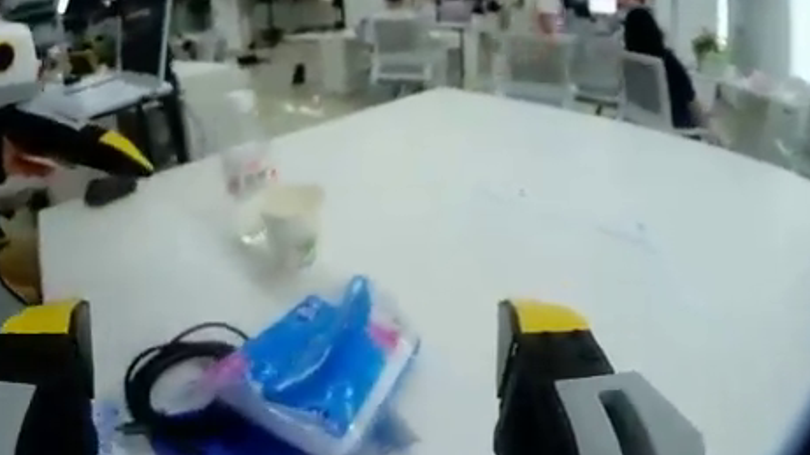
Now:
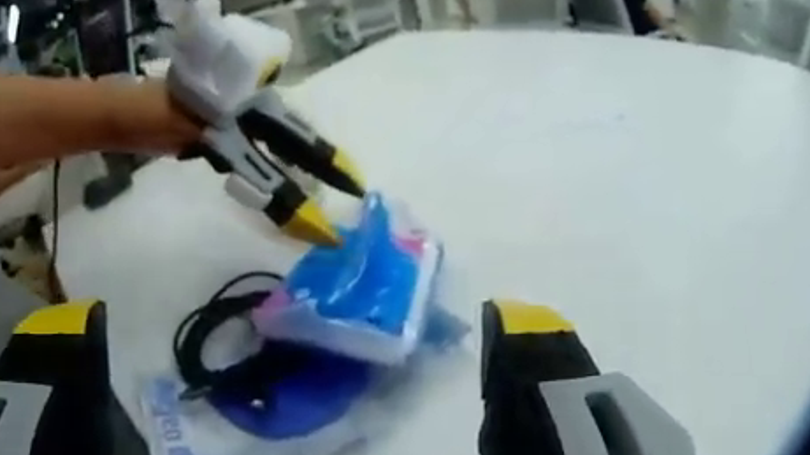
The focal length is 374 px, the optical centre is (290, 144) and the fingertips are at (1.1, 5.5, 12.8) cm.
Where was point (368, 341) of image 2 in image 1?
[306, 435]
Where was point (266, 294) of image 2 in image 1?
[228, 349]
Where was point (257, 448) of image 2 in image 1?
out of view
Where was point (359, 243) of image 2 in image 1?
[332, 324]
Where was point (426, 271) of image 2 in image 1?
[392, 369]
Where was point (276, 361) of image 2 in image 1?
[216, 422]
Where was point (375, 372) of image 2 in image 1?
out of view
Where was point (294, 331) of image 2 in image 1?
[239, 403]
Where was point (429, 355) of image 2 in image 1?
out of view
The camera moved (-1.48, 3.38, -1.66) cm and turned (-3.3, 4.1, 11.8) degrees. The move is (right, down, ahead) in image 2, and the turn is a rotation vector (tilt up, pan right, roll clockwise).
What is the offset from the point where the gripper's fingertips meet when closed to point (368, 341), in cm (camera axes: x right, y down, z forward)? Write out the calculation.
Same point in image 1: (306, 435)
Lens distortion: too large to triangulate
Depth by eye ≈ 18.1 cm
Right of the camera ≈ 4.2 cm
Down from the camera ≈ 10.8 cm
Offset = (right, down, depth) − fingertips = (4.2, 10.8, 18.1) − (1.1, 5.5, 12.8) = (3.1, 5.3, 5.3) cm
Would the fingertips close on that exact spot? no
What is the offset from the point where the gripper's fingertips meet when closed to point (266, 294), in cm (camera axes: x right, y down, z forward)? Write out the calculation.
Same point in image 1: (228, 349)
Lens distortion: too large to triangulate
Depth by eye ≈ 29.2 cm
Right of the camera ≈ -2.0 cm
Down from the camera ≈ 12.5 cm
Offset = (right, down, depth) − fingertips = (-2.0, 12.5, 29.2) − (1.1, 5.5, 12.8) = (-3.1, 7.0, 16.4) cm
Would the fingertips close on that exact spot? no
